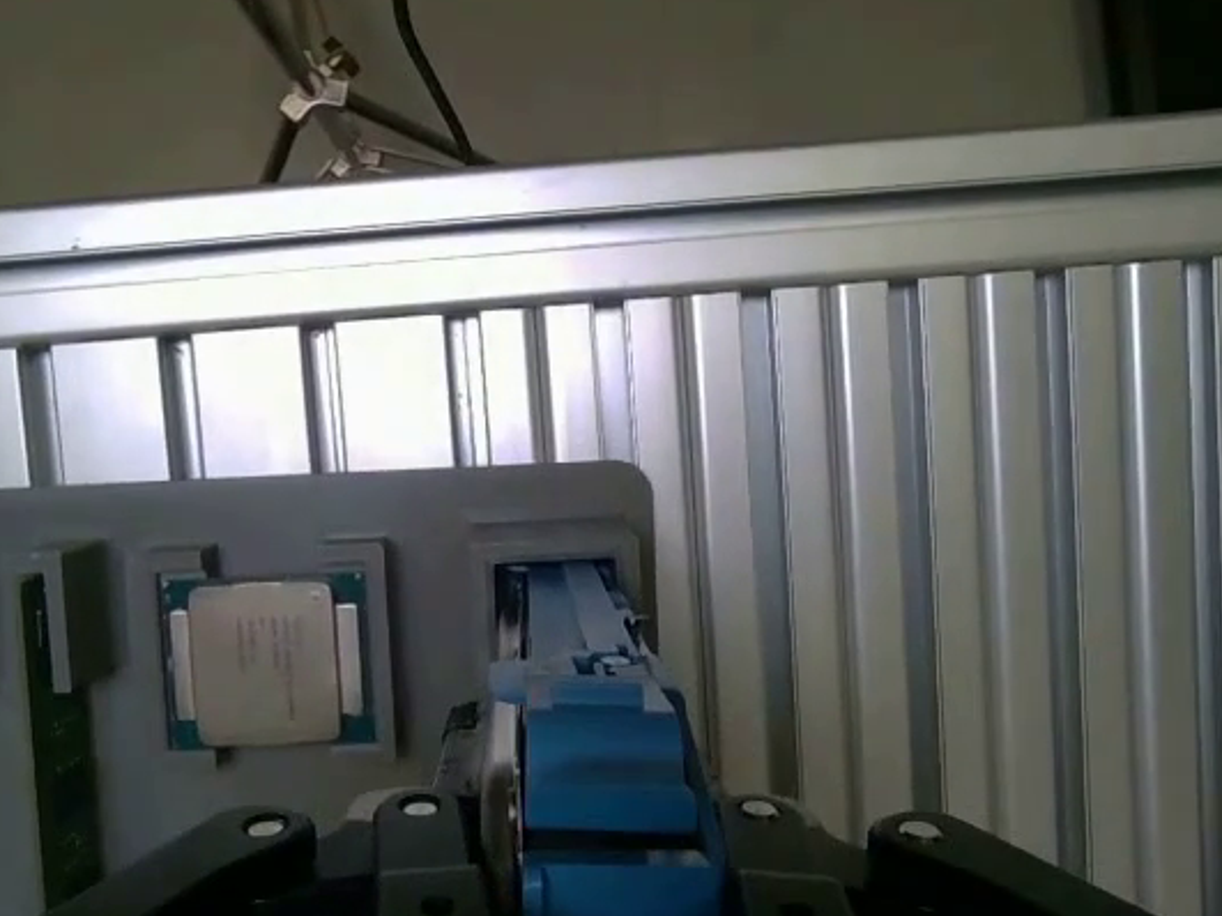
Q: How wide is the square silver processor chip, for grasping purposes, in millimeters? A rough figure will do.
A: Around 37 mm
